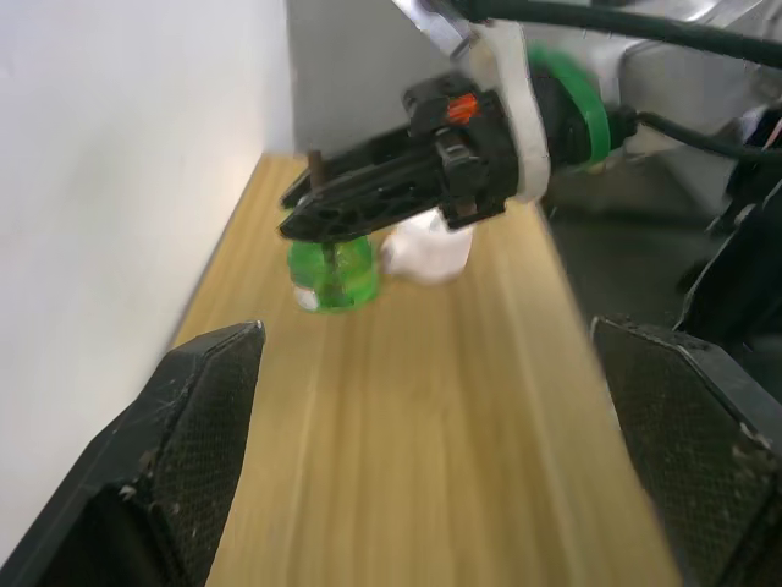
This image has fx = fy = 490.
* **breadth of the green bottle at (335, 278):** 4.6 cm
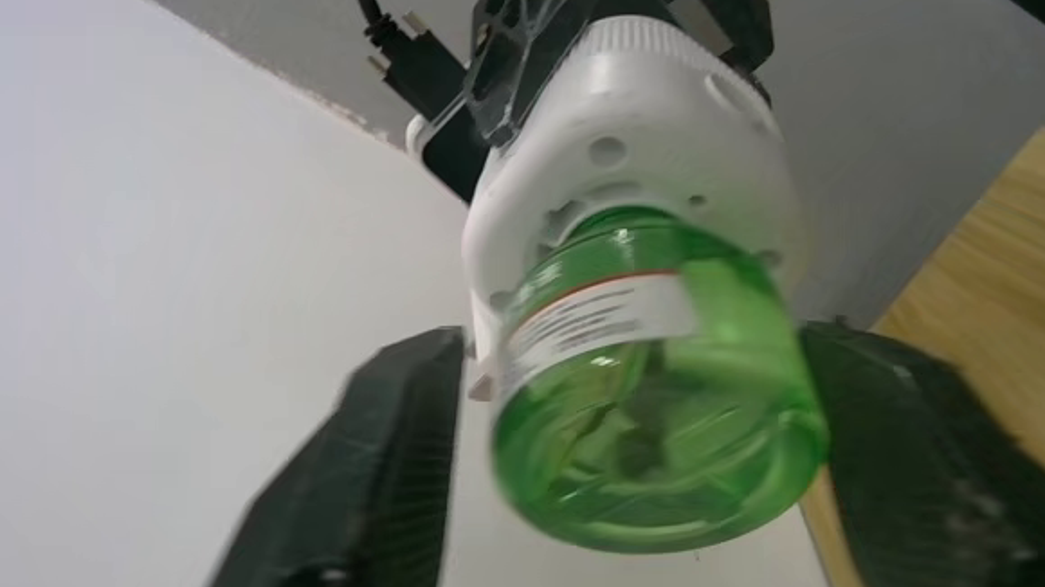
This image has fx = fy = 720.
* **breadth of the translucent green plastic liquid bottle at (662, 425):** 3.9 cm
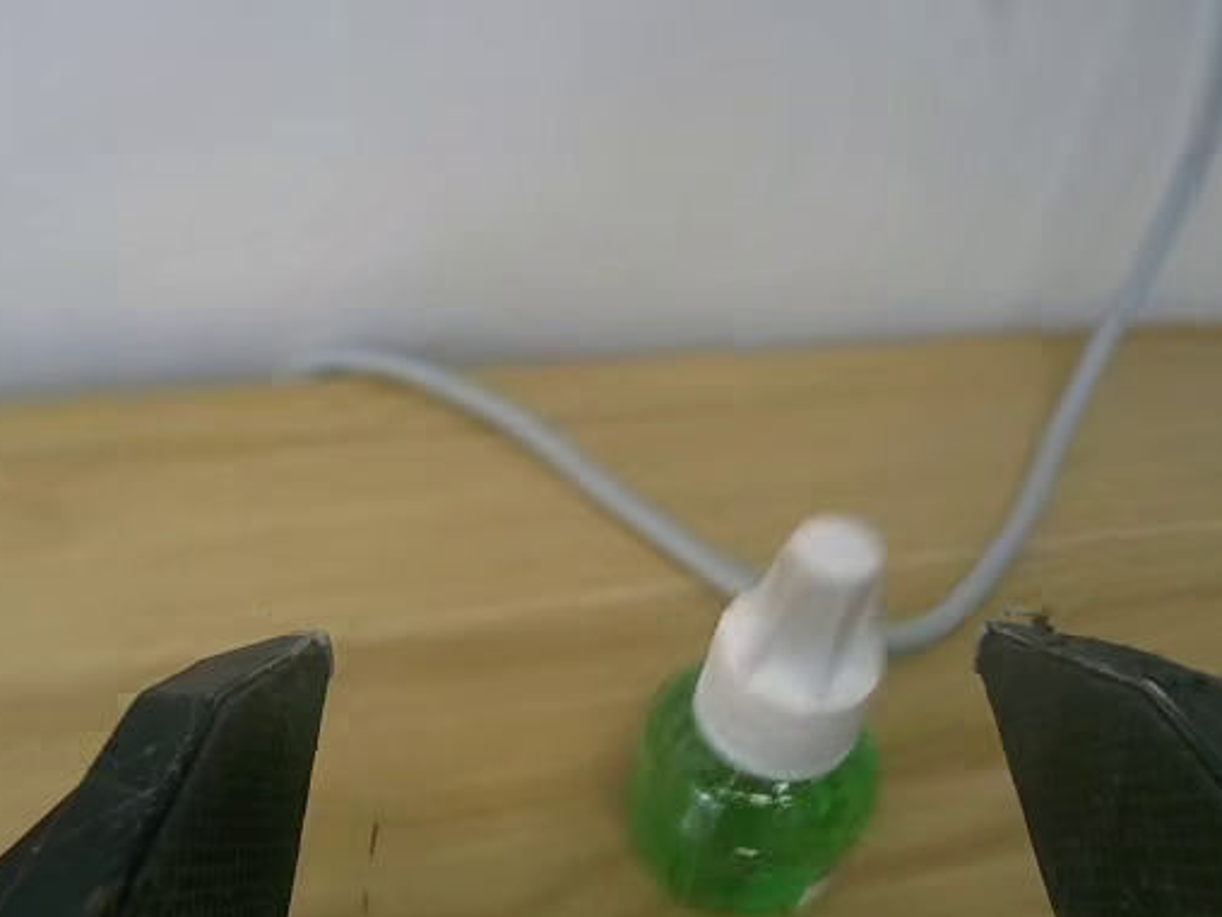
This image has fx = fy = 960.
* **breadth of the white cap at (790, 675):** 2.5 cm
